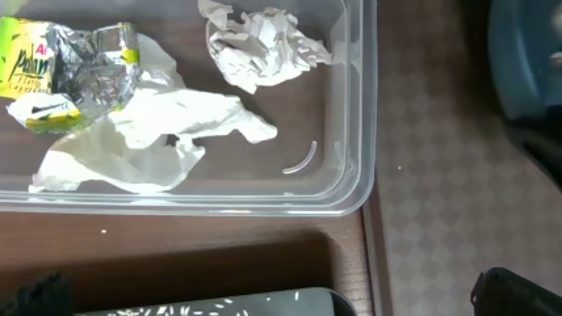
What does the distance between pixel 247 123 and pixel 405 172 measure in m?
0.115

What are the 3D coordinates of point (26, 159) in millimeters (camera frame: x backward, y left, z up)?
(-298, 182, -1)

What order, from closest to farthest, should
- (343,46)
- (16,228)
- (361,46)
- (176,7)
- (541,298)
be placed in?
(541,298), (361,46), (343,46), (176,7), (16,228)

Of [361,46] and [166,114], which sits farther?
[166,114]

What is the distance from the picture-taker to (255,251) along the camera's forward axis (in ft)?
0.984

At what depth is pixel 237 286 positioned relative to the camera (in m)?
0.300

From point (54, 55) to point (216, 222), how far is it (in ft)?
0.495

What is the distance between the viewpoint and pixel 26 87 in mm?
282

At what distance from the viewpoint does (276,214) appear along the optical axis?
0.677 ft

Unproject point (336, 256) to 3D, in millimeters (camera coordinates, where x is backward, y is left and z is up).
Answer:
(-301, -39, -68)

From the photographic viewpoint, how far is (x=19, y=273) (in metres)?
0.298

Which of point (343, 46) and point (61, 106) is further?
point (343, 46)

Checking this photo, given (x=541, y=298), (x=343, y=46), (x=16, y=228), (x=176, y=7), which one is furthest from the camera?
(x=16, y=228)

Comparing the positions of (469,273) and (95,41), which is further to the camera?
(469,273)

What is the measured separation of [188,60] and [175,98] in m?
0.053

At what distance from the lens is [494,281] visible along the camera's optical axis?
0.294 feet

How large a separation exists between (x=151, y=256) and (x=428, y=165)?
20.4cm

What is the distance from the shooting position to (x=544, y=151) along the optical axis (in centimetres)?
22.1

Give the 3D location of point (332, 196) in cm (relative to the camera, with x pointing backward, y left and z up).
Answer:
(-20.9, -2.5, -1.8)

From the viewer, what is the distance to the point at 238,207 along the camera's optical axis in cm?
21.3

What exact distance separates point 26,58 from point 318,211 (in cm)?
22.7

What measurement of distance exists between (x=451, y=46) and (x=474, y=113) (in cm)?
5.0

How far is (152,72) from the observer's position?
0.256m
